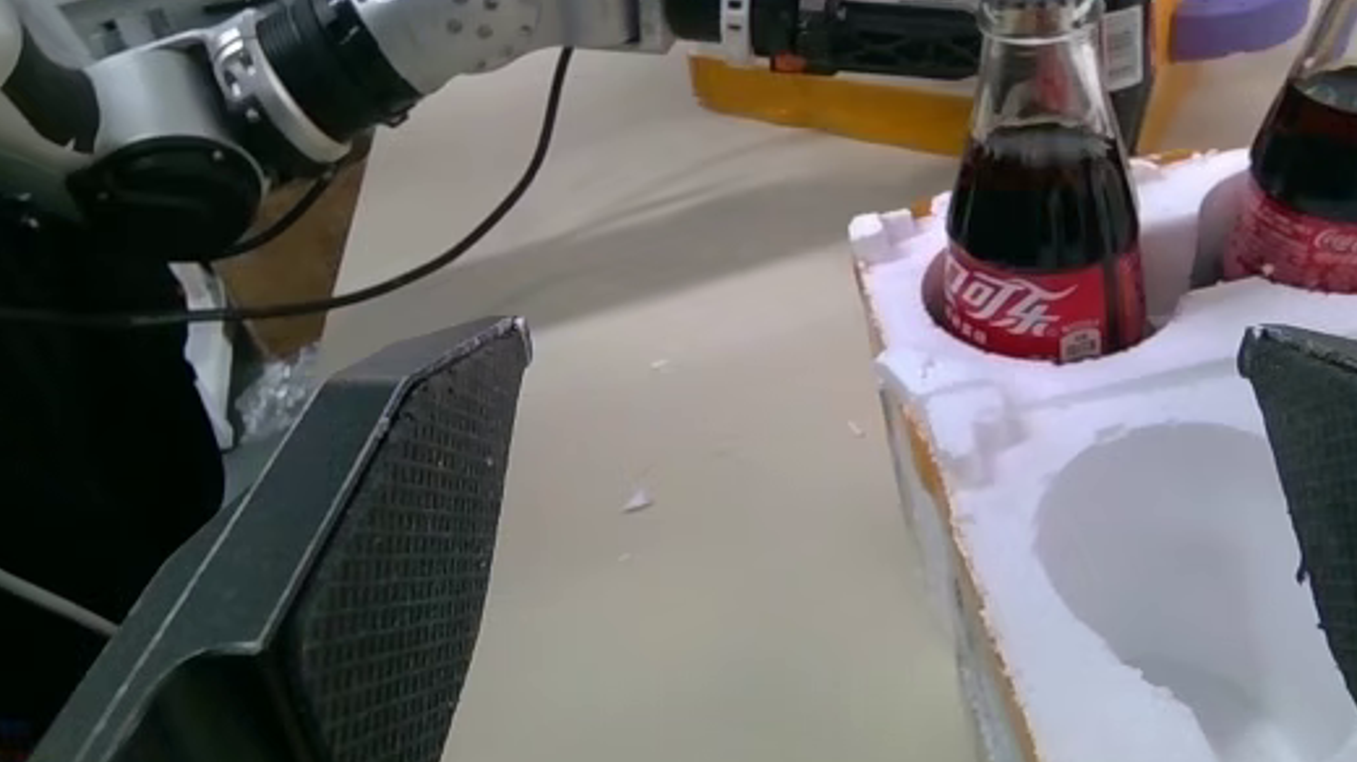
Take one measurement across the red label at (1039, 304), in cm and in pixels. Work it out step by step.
Actual size ≈ 4.7 cm
Opposite edges: (946, 302), (1141, 307)
Apparent size = √((1141 − 946)² + (307 − 302)²) = 195 px
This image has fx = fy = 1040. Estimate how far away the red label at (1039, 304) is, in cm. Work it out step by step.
Distance from the camera = focal length × actual size / apparent size = 1040 × 4.7 / 195 = 25.1 cm
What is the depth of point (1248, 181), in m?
0.269
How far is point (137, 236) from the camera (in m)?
0.426
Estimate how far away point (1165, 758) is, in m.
0.172
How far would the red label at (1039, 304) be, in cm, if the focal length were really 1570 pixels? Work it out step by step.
Distance from the camera = focal length × actual size / apparent size = 1570 × 4.7 / 195 = 37.8 cm
